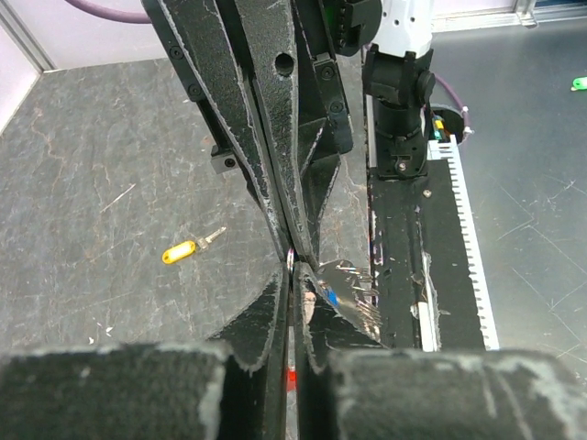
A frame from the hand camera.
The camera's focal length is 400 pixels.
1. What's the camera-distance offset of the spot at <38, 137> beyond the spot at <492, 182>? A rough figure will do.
8 inches.
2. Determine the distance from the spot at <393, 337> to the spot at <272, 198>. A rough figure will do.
13 inches.
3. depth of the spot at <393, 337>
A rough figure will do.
17 inches.
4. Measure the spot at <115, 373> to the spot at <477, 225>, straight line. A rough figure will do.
21 inches.
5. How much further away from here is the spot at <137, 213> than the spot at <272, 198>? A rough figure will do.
18 inches.
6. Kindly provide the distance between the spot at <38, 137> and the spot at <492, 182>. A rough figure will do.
31 inches.
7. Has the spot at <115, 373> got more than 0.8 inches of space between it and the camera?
Yes.
